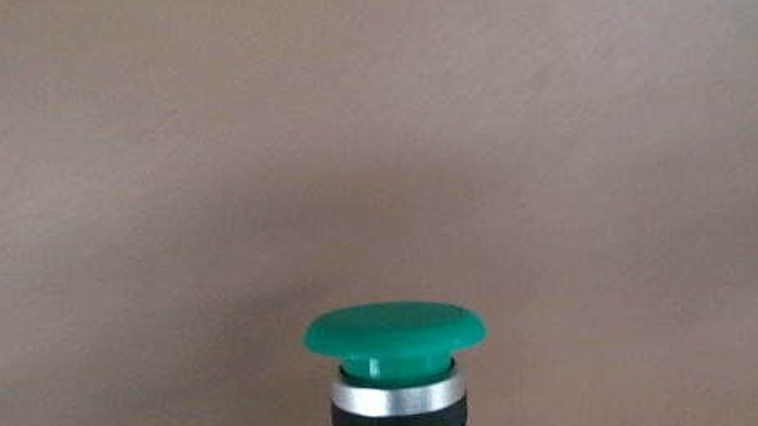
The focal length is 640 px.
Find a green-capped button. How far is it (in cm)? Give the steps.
Position in the image: (397, 344)
Opposite edges: (306, 345), (471, 345)
Size in pixels = 471 − 306 = 165 px
True size ≈ 3.4 cm
Distance = focal length × true size ÷ size in pixels = 640 × 3.4 ÷ 165 = 13.2 cm
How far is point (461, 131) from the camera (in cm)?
29.3
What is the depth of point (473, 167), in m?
0.297
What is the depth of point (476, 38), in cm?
28.4
